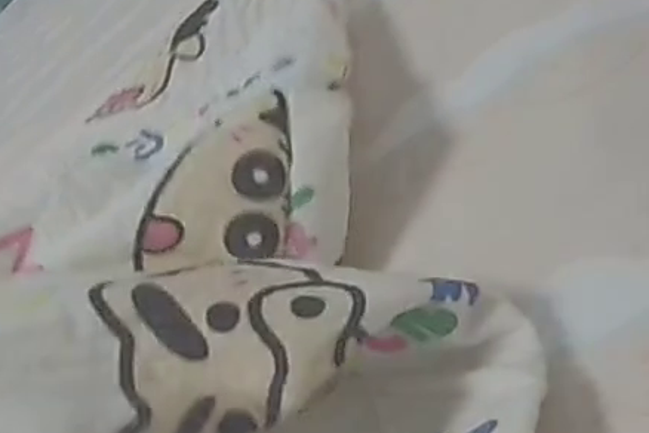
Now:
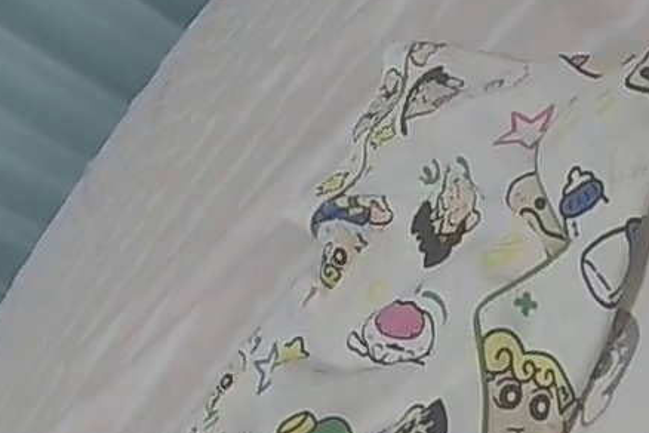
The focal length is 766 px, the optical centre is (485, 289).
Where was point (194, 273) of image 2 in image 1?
[18, 163]
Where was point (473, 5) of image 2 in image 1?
out of view
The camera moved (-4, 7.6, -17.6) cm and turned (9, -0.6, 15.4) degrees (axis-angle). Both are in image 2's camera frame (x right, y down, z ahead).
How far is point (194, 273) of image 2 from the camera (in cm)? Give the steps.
In image 1: (18, 163)
Lens distortion: too large to triangulate
Depth: about 57.9 cm
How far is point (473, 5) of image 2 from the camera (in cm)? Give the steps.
In image 1: out of view, so can't triangulate
Depth: about 45.5 cm
